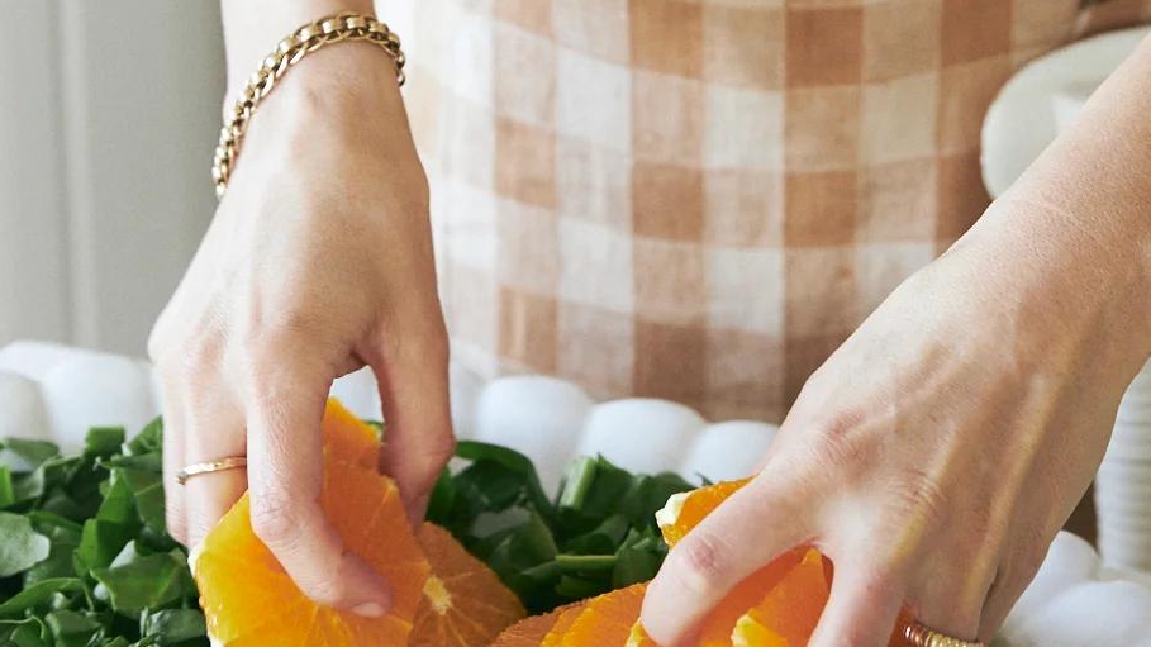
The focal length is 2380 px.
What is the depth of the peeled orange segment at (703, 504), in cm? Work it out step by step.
Opposite edges: (667, 547), (747, 479)
True size ~ 3.5 cm
Size in pixels = sqrt((747 - 667)**2 + (547 - 479)**2) = 105 px
Distance from the camera = focal length * true size / size in pixels = 2380 * 3.5 / 105 = 79.3 cm
